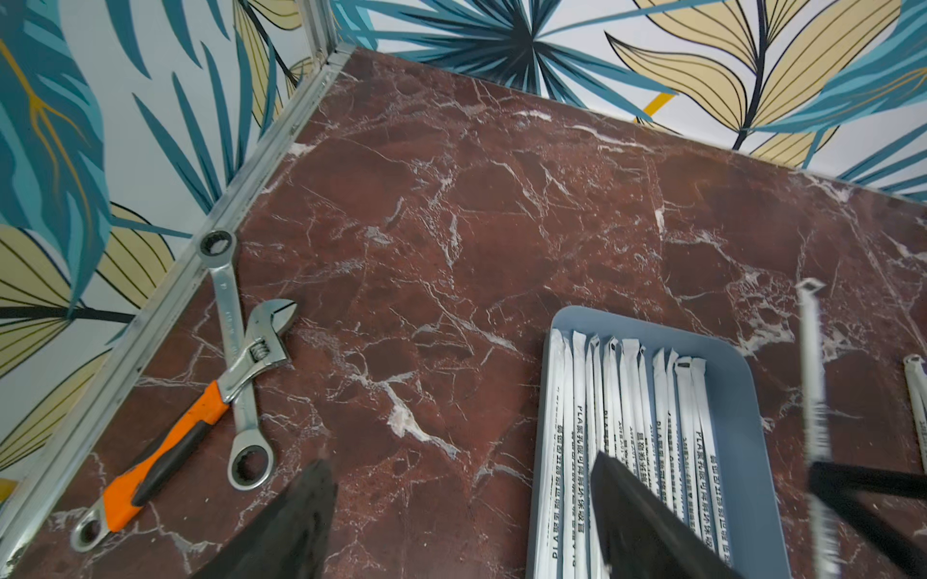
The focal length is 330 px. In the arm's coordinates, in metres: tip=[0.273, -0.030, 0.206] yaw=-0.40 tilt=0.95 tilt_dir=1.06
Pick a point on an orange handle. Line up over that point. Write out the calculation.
Orange handle: at (165, 451)
Where the gripper would land: (425, 467)
Offset right in the image: about -0.194 m
Offset up in the image: about 0.010 m
Image right, in the arm's axes = (cos(yaw), sin(yaw)) = (cos(-0.40), sin(-0.40)) = (0.921, -0.389)
Image up, in the arm's axes = (-sin(yaw), cos(yaw)) = (0.389, 0.921)
Move = offset right * image right + offset up * image up = -0.194 * (0.921, -0.389) + 0.010 * (0.389, 0.921) = (-0.175, 0.085) m
Target = tip + move = (0.273, -0.030) + (-0.175, 0.085) = (0.098, 0.055) m
Distance to move = sqrt((-0.175)^2 + 0.085^2) = 0.195 m
Lined up to begin with (within 0.02 m)? 0.195 >= 0.02, so no
